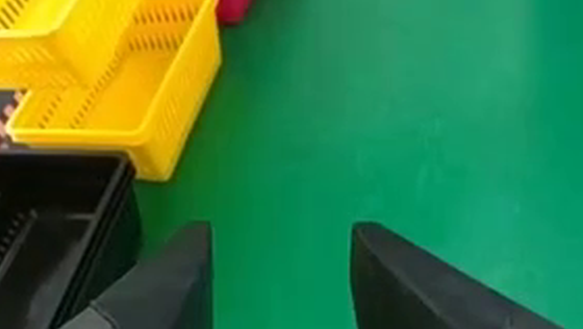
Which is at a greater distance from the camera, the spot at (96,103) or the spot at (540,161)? The spot at (96,103) is more distant.
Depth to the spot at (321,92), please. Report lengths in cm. Close to 48.9 centimetres.
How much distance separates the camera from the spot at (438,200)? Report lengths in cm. The spot at (438,200) sits about 40.4 centimetres away.
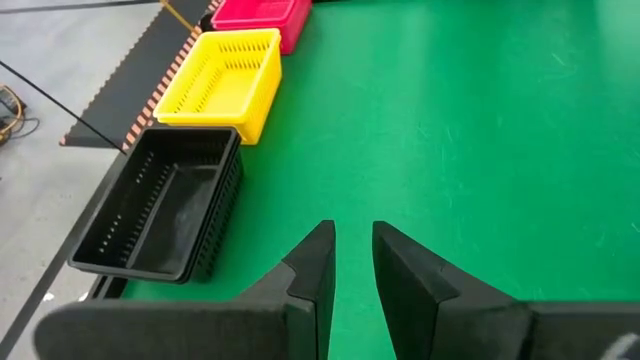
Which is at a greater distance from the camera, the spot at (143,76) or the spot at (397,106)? The spot at (143,76) is more distant.
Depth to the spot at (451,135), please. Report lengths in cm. Close to 35.0 centimetres.
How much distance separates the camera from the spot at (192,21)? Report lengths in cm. The spot at (192,21) sits about 224.3 centimetres away.
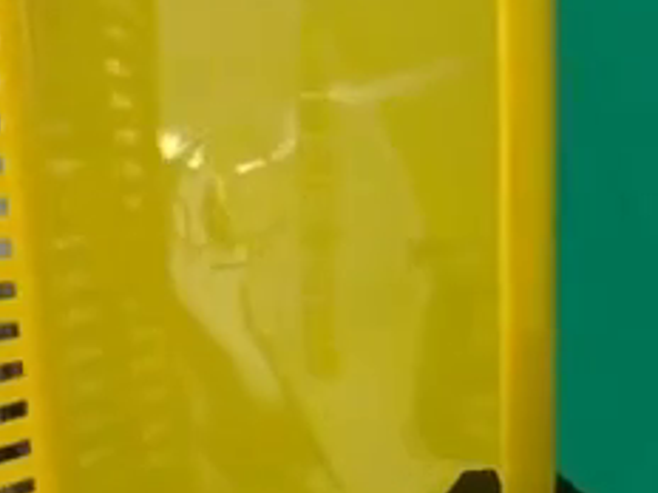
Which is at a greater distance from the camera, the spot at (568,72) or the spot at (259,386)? The spot at (568,72) is more distant.
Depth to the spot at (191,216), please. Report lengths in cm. Close to 20.0 centimetres.
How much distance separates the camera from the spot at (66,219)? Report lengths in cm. The spot at (66,219) sits about 20.8 centimetres away.
